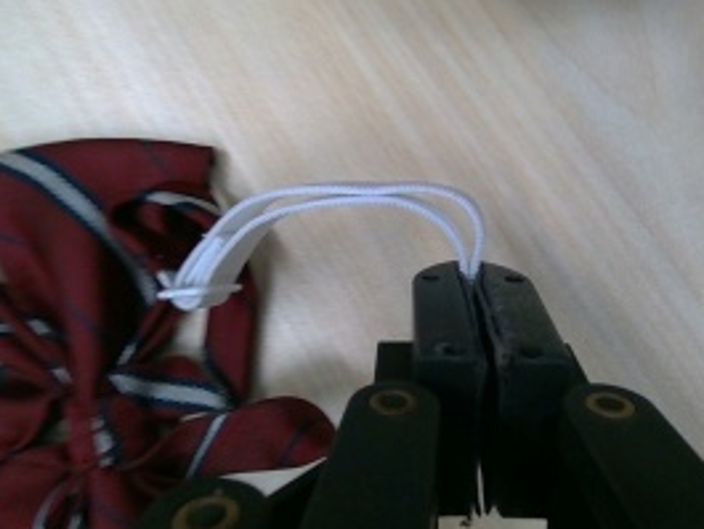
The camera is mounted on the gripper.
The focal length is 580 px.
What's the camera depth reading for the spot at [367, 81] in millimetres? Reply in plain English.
Its depth is about 134 millimeters.
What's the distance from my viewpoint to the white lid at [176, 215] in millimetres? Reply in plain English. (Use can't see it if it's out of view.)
can't see it
